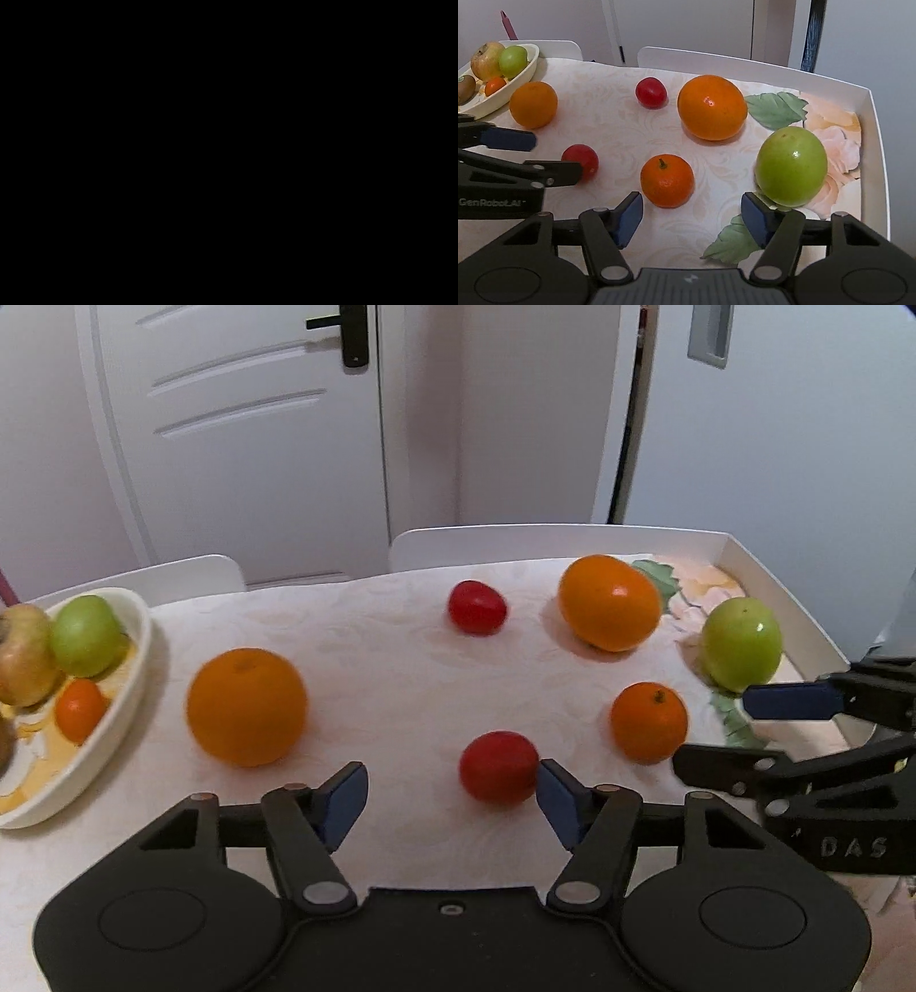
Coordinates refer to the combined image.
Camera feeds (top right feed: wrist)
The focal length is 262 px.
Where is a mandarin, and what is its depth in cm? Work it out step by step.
Pixel: (667, 181)
Endpoints: (667, 153), (667, 208)
Size in pixels = 208 - 153 = 55 px
Actual size: about 3.8 cm
Distance from the camera = focal length * actual size / size in pixels = 262 * 3.8 / 55 = 18.1 cm
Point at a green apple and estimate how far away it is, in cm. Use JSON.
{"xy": [791, 165], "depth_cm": 15.4}
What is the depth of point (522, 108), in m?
0.234
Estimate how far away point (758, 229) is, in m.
0.104
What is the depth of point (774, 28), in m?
1.013
